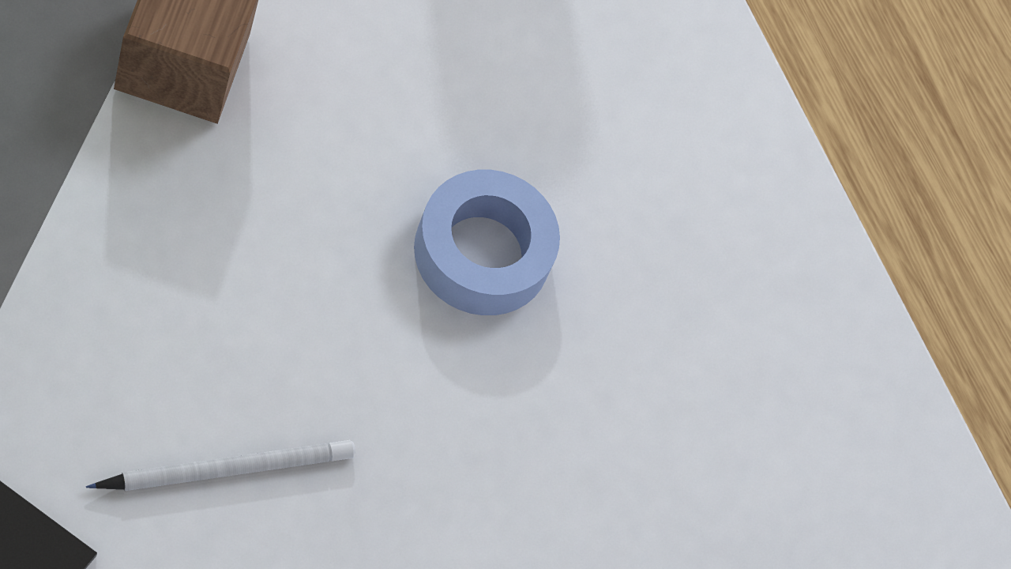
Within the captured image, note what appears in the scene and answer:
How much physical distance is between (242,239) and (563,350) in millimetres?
133

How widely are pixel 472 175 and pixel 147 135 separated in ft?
0.425

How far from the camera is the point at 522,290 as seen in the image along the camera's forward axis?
1.253 meters

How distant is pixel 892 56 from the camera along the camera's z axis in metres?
2.236

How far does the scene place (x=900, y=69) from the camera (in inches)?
87.87

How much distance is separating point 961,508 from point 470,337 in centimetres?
20.6

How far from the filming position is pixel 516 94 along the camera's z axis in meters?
1.313

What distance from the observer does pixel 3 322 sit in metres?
1.224

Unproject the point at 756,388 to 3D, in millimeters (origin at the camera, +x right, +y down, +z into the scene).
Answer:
(100, 41, 1276)

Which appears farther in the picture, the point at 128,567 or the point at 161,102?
the point at 161,102

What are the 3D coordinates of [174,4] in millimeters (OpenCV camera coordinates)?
(-129, -109, 1249)

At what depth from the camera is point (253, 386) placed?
123.3 centimetres

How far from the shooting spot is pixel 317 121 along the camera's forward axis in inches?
50.76

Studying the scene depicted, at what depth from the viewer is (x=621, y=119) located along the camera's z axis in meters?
1.318

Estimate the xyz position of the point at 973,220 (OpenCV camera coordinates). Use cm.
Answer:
(31.9, -4.3, 219.0)

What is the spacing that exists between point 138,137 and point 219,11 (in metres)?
0.062

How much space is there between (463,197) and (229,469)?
0.147m

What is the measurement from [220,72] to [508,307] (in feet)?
0.476

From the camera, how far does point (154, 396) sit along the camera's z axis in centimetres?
122.3
